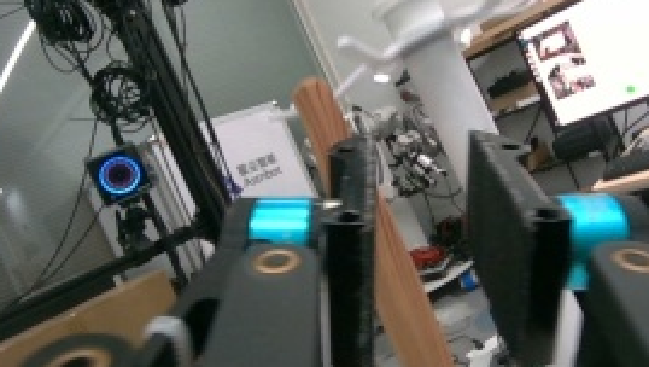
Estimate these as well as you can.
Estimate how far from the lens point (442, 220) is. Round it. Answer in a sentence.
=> That's 3.5 m.
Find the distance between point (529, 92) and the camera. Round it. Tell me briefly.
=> Roughly 3.0 m.
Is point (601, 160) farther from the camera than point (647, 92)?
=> Yep.
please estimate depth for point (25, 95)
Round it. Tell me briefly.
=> About 2.7 m.
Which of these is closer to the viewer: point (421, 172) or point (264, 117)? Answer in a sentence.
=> Point (264, 117) is closer.
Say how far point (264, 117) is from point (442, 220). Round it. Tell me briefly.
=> Looks like 1.5 m.
